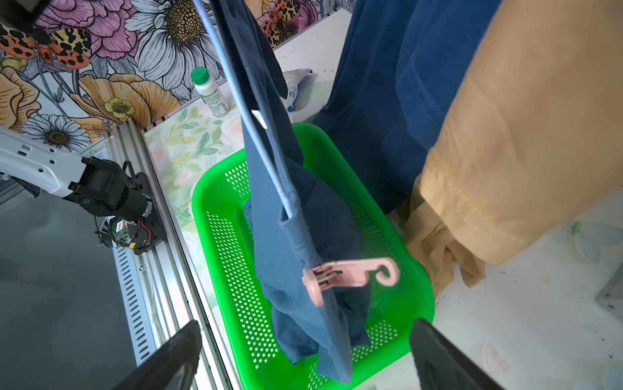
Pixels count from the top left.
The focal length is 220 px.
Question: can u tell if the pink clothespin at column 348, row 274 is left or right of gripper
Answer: Right

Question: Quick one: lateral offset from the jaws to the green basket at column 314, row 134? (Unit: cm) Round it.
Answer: Right 1 centimeter

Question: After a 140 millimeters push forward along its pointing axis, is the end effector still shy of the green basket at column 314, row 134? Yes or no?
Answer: Yes

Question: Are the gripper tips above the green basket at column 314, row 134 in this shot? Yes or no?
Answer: No

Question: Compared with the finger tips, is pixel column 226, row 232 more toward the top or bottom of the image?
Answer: Top

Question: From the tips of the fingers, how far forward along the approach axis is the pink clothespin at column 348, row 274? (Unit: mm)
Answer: ~37 millimeters

